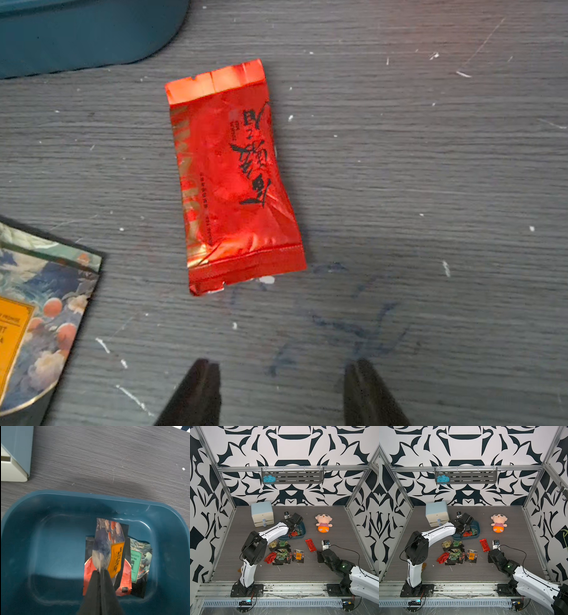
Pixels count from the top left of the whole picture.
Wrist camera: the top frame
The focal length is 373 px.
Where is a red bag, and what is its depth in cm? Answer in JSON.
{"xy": [232, 174], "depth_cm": 17.7}
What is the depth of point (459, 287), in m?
0.16
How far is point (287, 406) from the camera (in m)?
0.15
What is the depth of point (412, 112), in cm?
19.1
